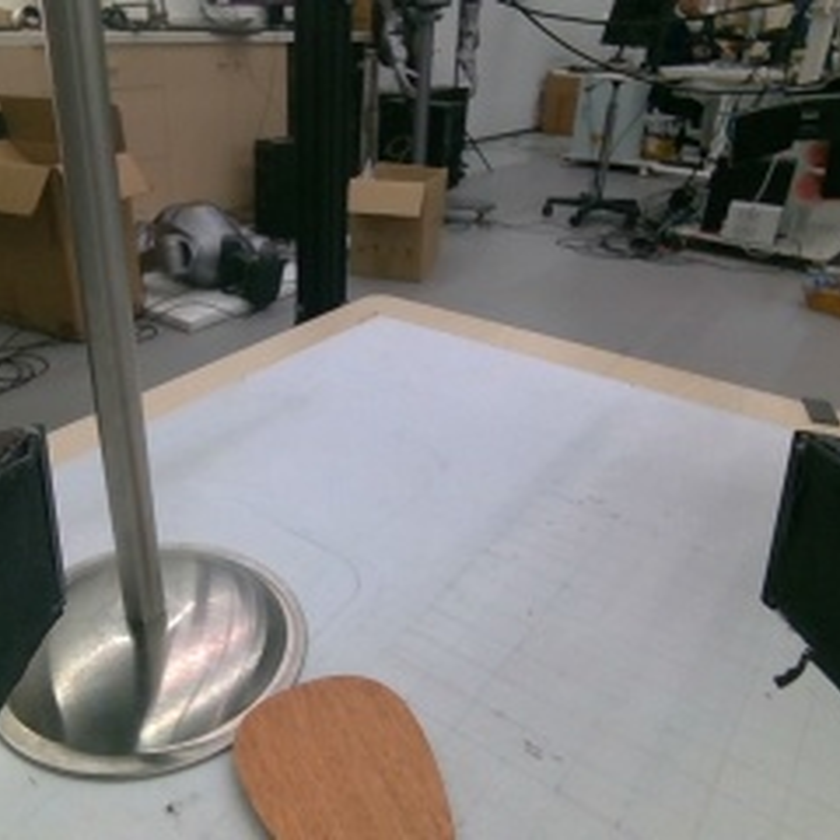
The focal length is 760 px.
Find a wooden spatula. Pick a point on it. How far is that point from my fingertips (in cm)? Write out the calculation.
Where the fingertips would meet: at (401, 470), depth ≈ 11.4 cm
Wooden spatula: at (334, 757), depth ≈ 29.8 cm
Forward = object depth - fingertip depth = 29.8 - 11.4 = 18.4 cm
Right of the fingertips ≈ -1.1 cm
Down from the fingertips ≈ 12.5 cm
Distance = √(forward² + right² + down²) = √(18.4² + (-1.1)² + 12.5²) = 22.3 cm
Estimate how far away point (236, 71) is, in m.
3.239
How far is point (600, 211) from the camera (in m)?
4.054
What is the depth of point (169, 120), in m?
3.047
